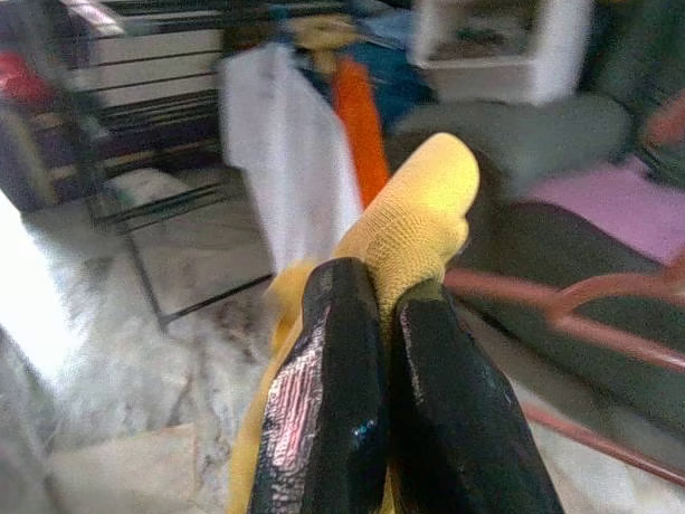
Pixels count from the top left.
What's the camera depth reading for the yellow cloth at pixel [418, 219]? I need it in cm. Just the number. 9.1
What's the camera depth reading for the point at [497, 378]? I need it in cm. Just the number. 6.3
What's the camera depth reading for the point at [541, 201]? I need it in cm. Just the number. 93.8
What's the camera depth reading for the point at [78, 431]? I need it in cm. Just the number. 100.3
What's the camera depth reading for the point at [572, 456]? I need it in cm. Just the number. 93.9
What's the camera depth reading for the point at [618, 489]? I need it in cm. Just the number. 88.5
